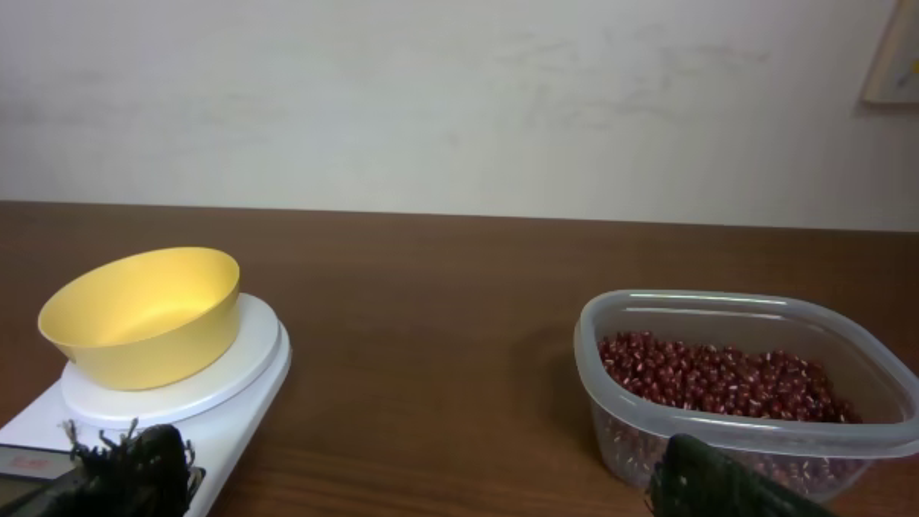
To line up sideways with the white scale at x=212, y=404, should the gripper move to the left or to the right?
(1) right (2) left
2
which way should the gripper go, right or left, to give the pale-yellow bowl at x=137, y=321 more room?
(1) right (2) left
1
If someone slid the white scale at x=212, y=404 over to the pale-yellow bowl at x=137, y=321, would it travel up or down in the frame?
(1) down (2) up
2
